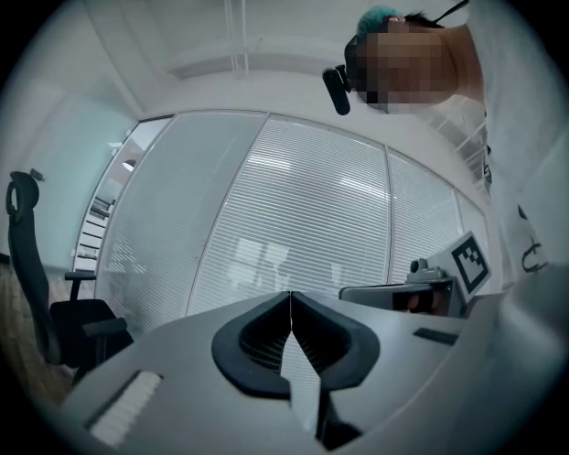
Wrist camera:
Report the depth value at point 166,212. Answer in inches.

31.2 inches

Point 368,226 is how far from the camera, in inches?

31.9 inches

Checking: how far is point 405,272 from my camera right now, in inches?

28.7 inches

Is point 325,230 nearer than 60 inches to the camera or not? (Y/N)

Y

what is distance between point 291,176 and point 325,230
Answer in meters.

0.419 meters

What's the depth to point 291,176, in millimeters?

886 millimeters

